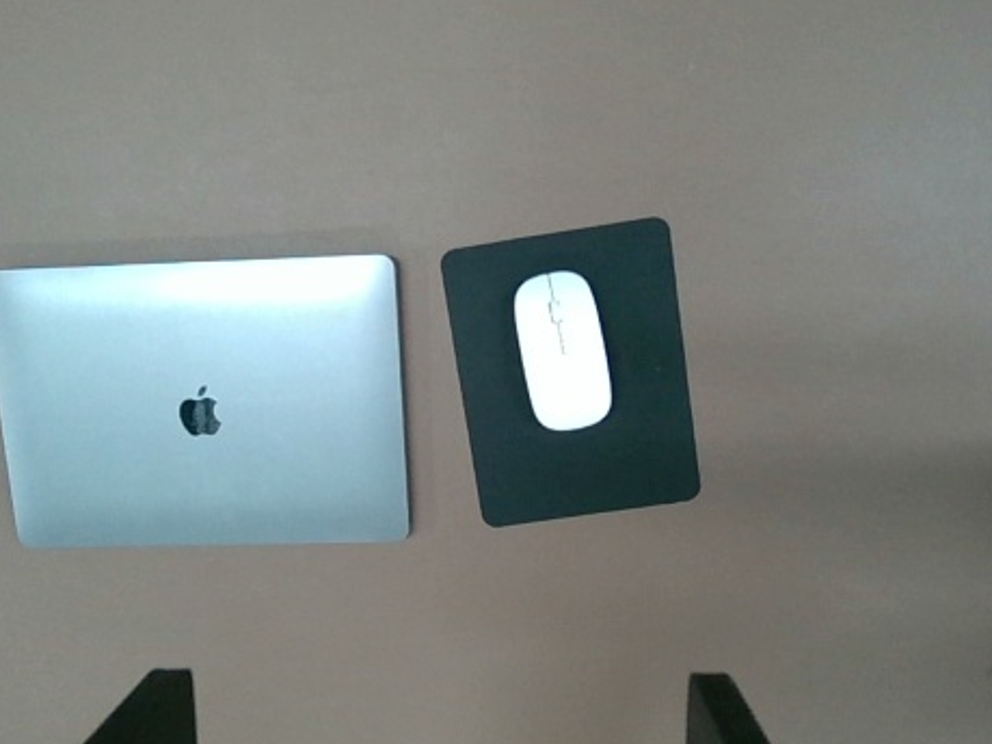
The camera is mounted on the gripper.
**Question:** If you sort the silver laptop and the white mouse by negative x ascending, which is at index 0, the silver laptop or the white mouse?
(A) the white mouse
(B) the silver laptop
**Answer:** A

**Question:** To put the silver laptop dead centre, is aiming the camera a bit more to the right the correct fix?
(A) no
(B) yes
**Answer:** A

**Question:** Which would leave more of the scene visible when the robot holds it up to its camera, the silver laptop or the white mouse?
(A) the white mouse
(B) the silver laptop
**Answer:** A

**Question:** Which one would be too big for the other's tight-fitting case, the silver laptop or the white mouse?
(A) the silver laptop
(B) the white mouse
**Answer:** A

